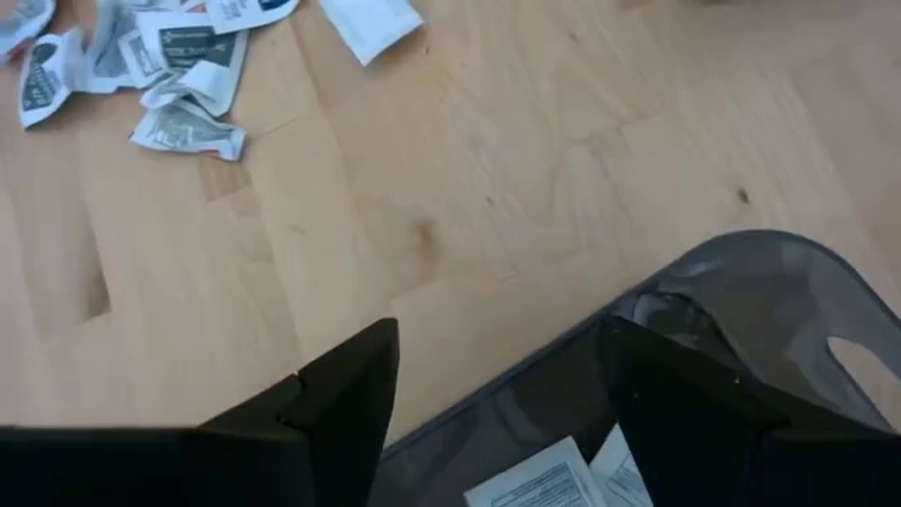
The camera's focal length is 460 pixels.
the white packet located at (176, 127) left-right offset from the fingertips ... left 152 millimetres
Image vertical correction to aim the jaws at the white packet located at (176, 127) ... up
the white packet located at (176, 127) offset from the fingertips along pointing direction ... 142 millimetres
